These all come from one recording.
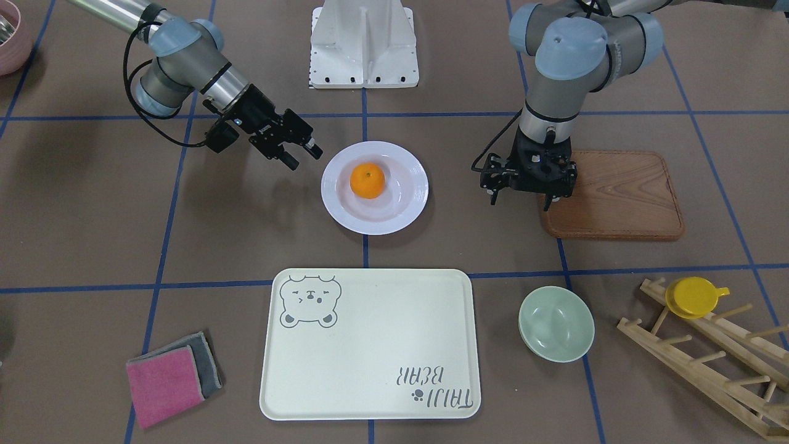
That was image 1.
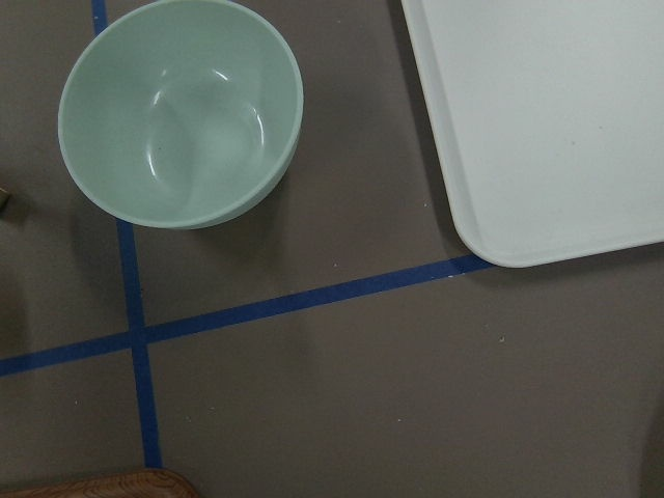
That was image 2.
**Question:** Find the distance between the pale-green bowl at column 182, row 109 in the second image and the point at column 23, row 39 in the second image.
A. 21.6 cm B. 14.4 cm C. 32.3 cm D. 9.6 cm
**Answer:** B

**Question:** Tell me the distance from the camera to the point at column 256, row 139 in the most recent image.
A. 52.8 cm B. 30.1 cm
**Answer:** B

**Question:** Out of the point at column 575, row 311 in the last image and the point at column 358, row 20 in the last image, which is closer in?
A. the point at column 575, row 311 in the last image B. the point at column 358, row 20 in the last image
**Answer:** A

